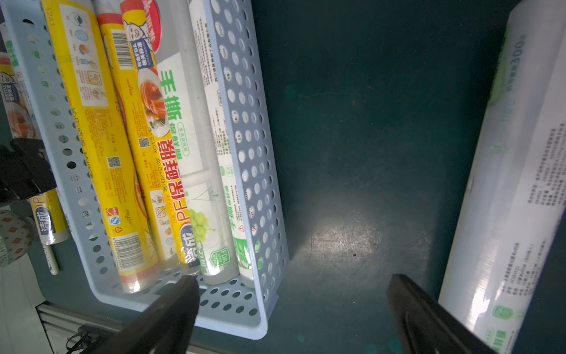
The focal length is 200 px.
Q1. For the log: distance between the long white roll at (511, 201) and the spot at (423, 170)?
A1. 6.1 centimeters

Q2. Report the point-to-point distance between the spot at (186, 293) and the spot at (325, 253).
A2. 17.5 centimeters

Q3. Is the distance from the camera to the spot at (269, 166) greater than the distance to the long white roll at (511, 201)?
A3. yes

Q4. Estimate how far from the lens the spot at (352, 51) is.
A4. 18.7 centimeters

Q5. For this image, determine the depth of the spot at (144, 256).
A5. 24.8 centimeters

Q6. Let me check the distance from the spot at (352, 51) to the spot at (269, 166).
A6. 12.8 centimeters

